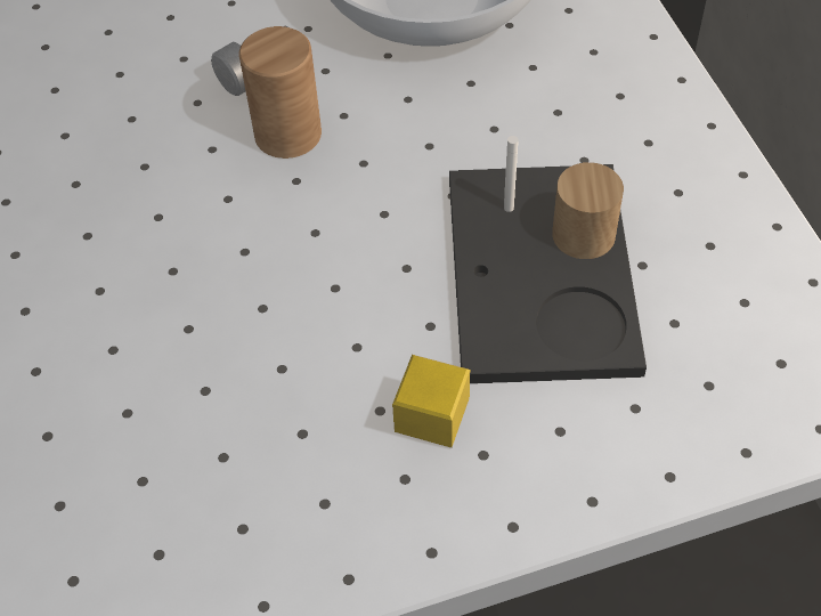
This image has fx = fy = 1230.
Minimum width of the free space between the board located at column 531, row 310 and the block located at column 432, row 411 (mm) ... 8
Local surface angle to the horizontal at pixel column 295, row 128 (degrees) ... 90
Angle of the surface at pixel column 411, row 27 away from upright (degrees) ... 9
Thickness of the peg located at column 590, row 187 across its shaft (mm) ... 36
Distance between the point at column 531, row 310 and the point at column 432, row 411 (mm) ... 94
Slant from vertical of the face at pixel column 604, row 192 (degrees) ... 90
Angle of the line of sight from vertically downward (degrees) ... 35
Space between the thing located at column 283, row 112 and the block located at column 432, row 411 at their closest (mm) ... 177
